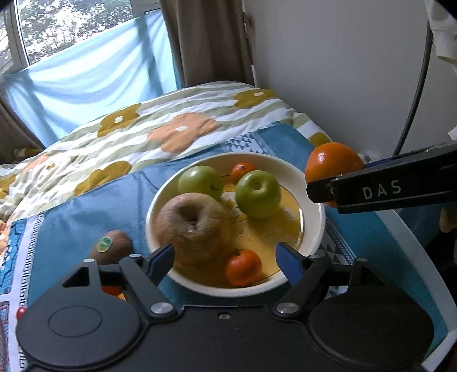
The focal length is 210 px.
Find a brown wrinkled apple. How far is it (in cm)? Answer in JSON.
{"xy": [192, 221], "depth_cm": 19.3}
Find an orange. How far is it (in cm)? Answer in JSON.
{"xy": [330, 159], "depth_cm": 16.8}
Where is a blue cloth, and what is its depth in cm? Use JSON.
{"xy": [122, 66], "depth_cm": 115.5}
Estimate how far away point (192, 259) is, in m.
0.184
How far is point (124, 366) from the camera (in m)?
0.036
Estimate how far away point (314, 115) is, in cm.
94.3
